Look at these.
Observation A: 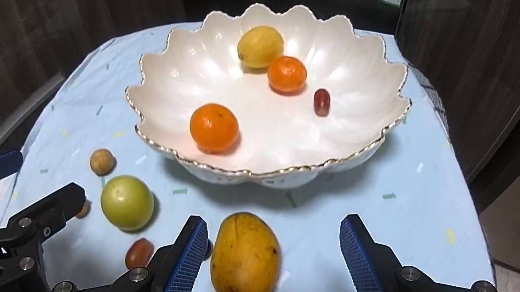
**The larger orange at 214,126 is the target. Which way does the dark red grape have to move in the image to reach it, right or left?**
left

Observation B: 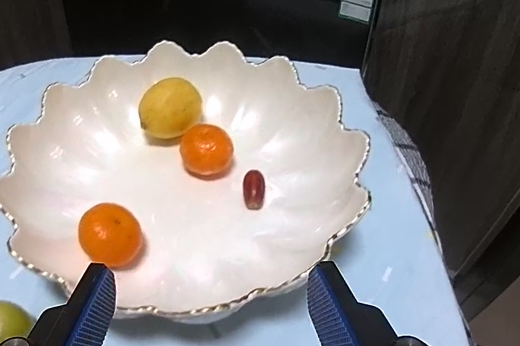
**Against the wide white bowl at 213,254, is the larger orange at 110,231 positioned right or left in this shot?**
left

